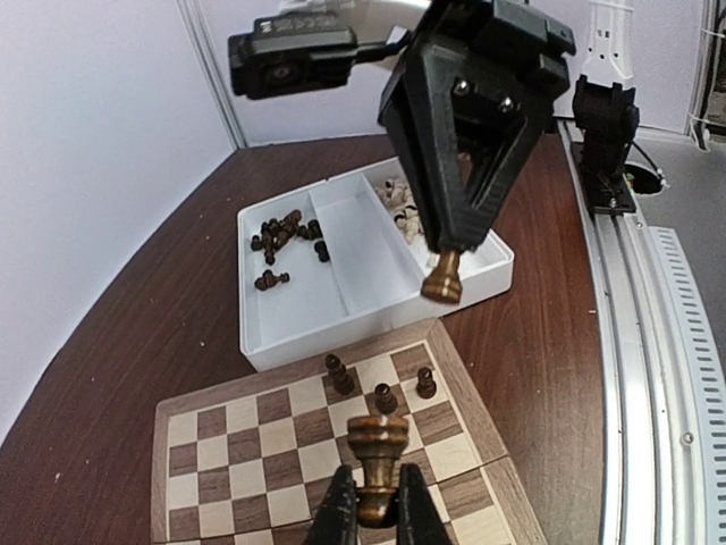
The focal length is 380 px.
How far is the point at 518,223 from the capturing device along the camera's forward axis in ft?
1.462

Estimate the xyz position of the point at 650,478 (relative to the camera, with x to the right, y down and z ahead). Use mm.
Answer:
(210, 148, 212)

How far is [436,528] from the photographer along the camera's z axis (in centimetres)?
6.4

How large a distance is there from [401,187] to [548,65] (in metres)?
0.395

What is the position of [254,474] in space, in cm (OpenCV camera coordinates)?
(-9.2, 14.7, 26.2)

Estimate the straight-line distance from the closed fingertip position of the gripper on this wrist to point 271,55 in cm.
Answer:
15.2

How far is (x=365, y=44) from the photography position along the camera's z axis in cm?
15.1

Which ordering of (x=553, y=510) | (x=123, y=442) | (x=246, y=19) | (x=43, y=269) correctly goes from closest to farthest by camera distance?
(x=553, y=510), (x=123, y=442), (x=43, y=269), (x=246, y=19)

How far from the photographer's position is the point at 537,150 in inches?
22.33

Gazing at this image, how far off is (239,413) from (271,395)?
0.033 m

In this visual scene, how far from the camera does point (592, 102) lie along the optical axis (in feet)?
1.261

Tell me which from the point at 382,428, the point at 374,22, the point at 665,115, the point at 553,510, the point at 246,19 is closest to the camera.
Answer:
the point at 382,428

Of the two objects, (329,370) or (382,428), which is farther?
(329,370)

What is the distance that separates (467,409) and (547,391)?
0.077 meters

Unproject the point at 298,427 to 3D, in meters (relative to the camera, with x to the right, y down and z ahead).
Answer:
(-0.059, 0.114, 0.286)

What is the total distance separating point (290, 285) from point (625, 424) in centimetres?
37.2

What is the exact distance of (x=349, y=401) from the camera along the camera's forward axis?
11.61 inches

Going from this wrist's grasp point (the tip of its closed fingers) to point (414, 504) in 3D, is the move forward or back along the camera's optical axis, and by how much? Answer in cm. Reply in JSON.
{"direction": "back", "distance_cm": 2.1}

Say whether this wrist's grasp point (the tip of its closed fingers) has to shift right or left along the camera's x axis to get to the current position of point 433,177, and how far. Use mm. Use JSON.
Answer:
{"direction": "right", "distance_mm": 22}

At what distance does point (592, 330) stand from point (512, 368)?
91 mm

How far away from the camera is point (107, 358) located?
42.0 cm

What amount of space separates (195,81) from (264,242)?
52.4 cm

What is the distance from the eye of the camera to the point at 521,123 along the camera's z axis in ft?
0.475

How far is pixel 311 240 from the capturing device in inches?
19.26

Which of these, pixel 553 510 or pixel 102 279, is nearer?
pixel 553 510

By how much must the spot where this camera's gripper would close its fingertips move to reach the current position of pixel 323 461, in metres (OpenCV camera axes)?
(-0.038, 0.078, 0.168)

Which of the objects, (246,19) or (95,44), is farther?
(246,19)
